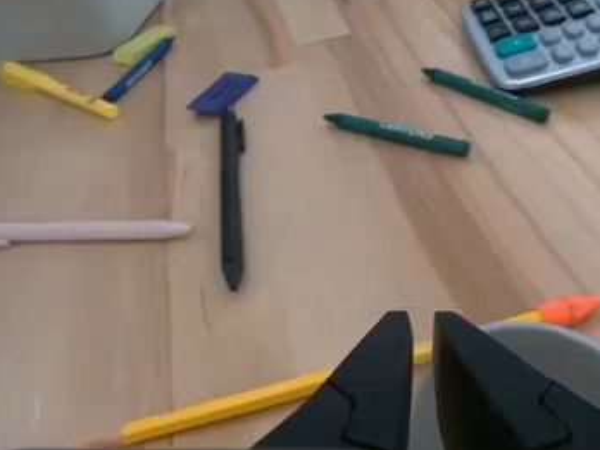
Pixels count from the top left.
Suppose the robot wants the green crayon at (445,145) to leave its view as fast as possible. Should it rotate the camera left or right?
left
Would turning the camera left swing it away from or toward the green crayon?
away from
